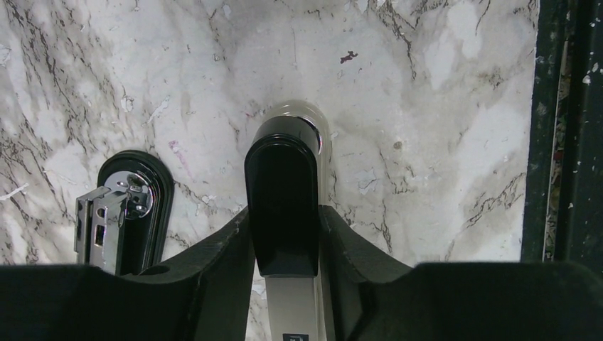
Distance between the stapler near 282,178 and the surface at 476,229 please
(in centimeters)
Straight line: 13.1 cm.

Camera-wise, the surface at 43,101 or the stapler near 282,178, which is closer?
That's the stapler near 282,178.

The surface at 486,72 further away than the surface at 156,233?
No.

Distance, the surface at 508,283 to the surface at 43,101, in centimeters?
The distance is about 22.1 cm.

